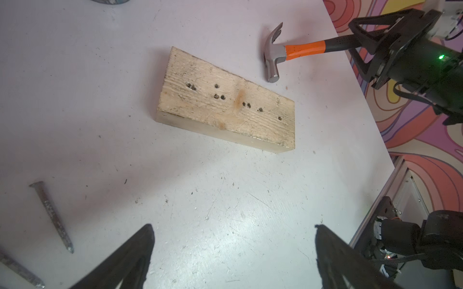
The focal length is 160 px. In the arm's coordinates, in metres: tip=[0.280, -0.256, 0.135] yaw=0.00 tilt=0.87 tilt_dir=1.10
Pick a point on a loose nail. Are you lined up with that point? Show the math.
Loose nail: at (51, 215)
Going straight down, the gripper lands at: (185, 211)
Gap right in the image ≈ -0.120 m
Gap up in the image ≈ 0.003 m
Image right, in the arm's axes = (cos(yaw), sin(yaw)) = (cos(0.00), sin(0.00)) = (1.000, 0.000)
Image up, in the arm's axes = (-sin(yaw), cos(yaw)) = (0.000, 1.000)
Move = gap right × image right + gap up × image up = -0.120 × (1.000, 0.000) + 0.003 × (0.000, 1.000) = (-0.120, 0.003) m
Goal = tip + move = (0.280, -0.256) + (-0.120, 0.003) = (0.160, -0.253) m
Length of the move = √((-0.120)² + 0.003²) = 0.120 m
Lined up (within 0.02 m)? 0.120 ≥ 0.02, so no
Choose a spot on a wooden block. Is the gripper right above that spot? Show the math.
Wooden block: at (225, 105)
Going straight down, the gripper lands at: (185, 211)
Gap right in the image ≈ 0.032 m
Gap up in the image ≈ 0.123 m
Image right, in the arm's axes = (cos(yaw), sin(yaw)) = (cos(0.00), sin(0.00)) = (1.000, 0.000)
Image up, in the arm's axes = (-sin(yaw), cos(yaw)) = (0.000, 1.000)
Move = gap right × image right + gap up × image up = 0.032 × (1.000, 0.000) + 0.123 × (0.000, 1.000) = (0.032, 0.123) m
Goal = tip + move = (0.280, -0.256) + (0.032, 0.123) = (0.312, -0.133) m
Length of the move = √(0.032² + 0.123²) = 0.127 m
Lined up (within 0.02 m)? 0.127 ≥ 0.02, so no
